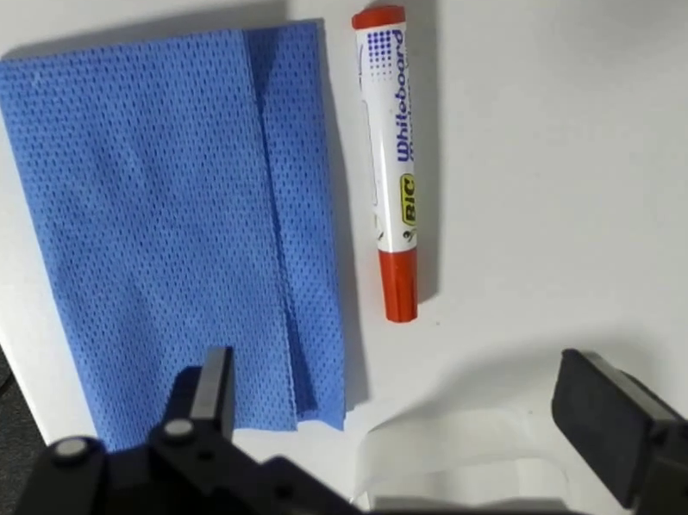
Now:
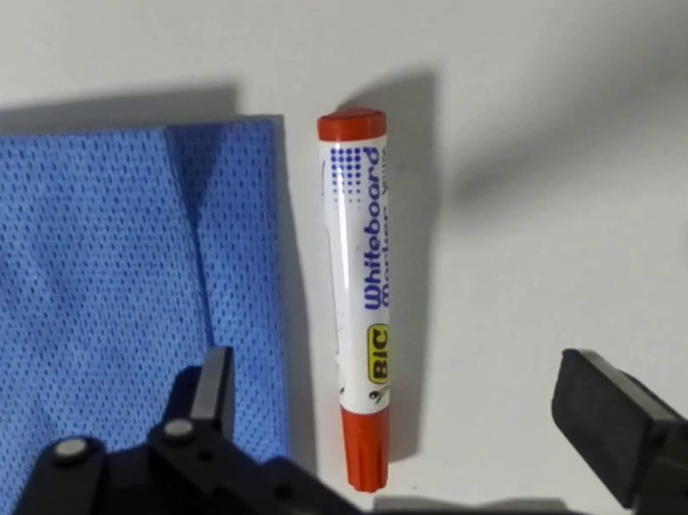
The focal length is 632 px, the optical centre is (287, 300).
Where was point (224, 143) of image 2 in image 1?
[281, 41]
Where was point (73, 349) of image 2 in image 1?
[161, 228]
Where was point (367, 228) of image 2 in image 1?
[397, 94]
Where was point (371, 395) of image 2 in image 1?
[404, 235]
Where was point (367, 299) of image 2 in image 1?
[399, 153]
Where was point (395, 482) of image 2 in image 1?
[424, 317]
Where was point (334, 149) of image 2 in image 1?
[370, 33]
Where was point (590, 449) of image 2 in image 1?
on the gripper
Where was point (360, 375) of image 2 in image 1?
[396, 217]
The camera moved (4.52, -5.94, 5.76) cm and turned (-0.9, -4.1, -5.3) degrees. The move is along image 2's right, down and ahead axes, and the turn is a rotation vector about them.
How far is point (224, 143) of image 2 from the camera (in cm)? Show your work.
Match in image 1: (281, 41)
Lens distortion: small
Corrected for the turn = (281, 41) rotated by (0.9, 4.1, 5.3) degrees = (351, 31)
Shift in x = 351 - 224 = 127 px
Pixels from centre = 351 - 287 = 64 px
Depth = (focal length * move right - pixels from centre * move ahead) / shift = (632 * 4.52 - 64 * 5.76) / 127 = (2856.64 - 368.64) / 127 = 2488 / 127 = 19.6 cm
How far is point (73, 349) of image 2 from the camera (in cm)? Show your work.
Match in image 1: (161, 228)
Lens distortion: small
Corrected for the turn = (161, 228) rotated by (0.9, 4.1, 5.3) degrees = (215, 210)
Shift in x = 215 - 73 = 142 px
Pixels from centre = 215 - 287 = -72 px
Depth = (focal length * move right - pixels from centre * move ahead) / shift = (632 * 4.52 - (-72) * 5.76) / 142 = (2856.64 - (-414.72)) / 142 = 3271.36 / 142 = 23.0 cm
